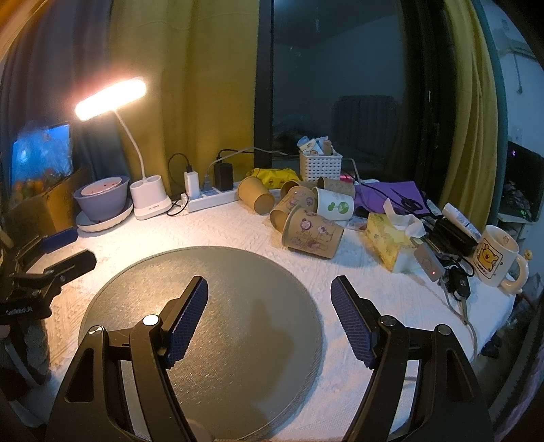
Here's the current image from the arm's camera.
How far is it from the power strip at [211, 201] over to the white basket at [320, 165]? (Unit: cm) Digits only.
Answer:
28.8
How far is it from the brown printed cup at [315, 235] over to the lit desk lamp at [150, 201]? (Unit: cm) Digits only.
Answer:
41.6
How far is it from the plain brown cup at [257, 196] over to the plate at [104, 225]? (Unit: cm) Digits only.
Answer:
37.6
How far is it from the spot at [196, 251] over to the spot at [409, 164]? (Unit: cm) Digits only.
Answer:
116.9
